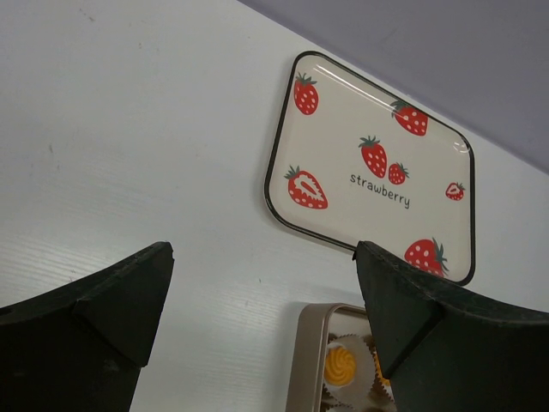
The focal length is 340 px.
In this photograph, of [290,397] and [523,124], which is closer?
[290,397]

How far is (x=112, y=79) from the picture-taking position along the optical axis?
356 mm

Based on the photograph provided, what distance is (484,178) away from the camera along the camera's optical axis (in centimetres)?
58.8

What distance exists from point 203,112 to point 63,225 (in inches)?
7.48

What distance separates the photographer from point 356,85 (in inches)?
19.72

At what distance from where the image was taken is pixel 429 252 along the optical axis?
1.590 feet

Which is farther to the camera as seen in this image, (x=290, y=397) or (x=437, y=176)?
(x=437, y=176)

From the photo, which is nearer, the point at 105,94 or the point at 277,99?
the point at 105,94

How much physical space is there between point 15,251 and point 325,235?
0.31 m

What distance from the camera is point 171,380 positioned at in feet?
1.01

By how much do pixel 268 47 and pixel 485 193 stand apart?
0.44m

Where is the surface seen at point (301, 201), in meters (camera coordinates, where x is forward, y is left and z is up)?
(0.415, -0.030, 0.012)

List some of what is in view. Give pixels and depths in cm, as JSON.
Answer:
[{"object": "tin", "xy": [309, 360], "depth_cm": 33.7}]

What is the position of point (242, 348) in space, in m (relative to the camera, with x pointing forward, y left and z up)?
(0.343, 0.036, -0.142)

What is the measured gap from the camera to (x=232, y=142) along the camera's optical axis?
1.302 ft

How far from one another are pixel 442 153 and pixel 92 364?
22.94 inches

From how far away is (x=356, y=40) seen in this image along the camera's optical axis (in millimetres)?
488

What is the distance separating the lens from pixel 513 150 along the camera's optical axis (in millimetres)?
646
